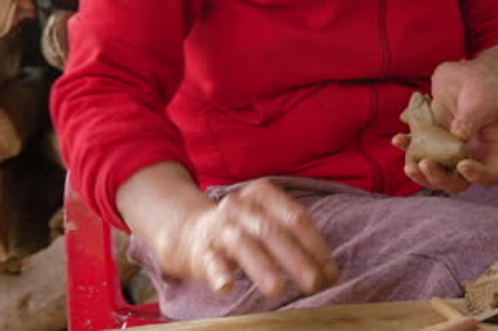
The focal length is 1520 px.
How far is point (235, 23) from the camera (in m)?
1.659
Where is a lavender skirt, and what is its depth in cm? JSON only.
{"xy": [437, 240], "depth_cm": 149.4}
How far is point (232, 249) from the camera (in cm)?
126.2
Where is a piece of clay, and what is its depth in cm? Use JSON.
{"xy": [430, 136], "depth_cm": 152.0}
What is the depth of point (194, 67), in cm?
167.6
